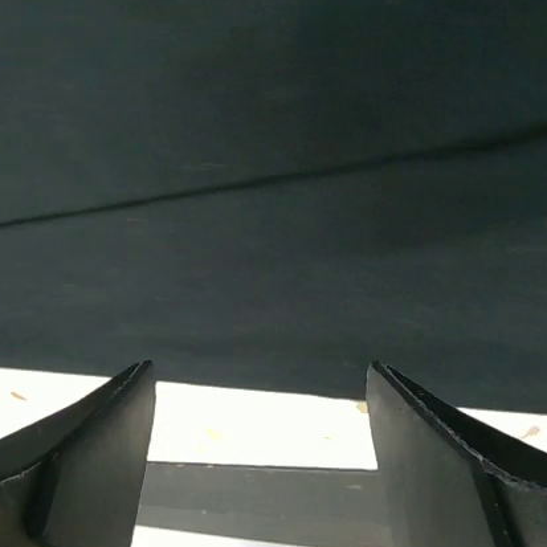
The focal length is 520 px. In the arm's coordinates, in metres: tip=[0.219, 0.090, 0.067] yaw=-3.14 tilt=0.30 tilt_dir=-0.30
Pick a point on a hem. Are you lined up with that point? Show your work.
Hem: at (256, 335)
Going straight down, the gripper lands at: (307, 246)
Error right in the picture ~ -0.022 m
Error up in the picture ~ -0.059 m
Picture right, in the arm's axes = (cos(yaw), sin(yaw)) = (cos(-3.14), sin(-3.14)) = (-1.000, -0.002)
Picture up, in the arm's axes = (-sin(yaw), cos(yaw)) = (0.002, -1.000)
Move = error right * picture right + error up * picture up = -0.022 * (-1.000, -0.002) + (-0.059) * (0.002, -1.000) = (0.022, 0.059) m
Target = tip + move = (0.219, 0.090) + (0.022, 0.059) = (0.241, 0.149) m
Length of the move = sqrt(0.022**2 + 0.059**2) = 0.063 m
Lined up (within 0.02 m)? 0.063 >= 0.02, so no
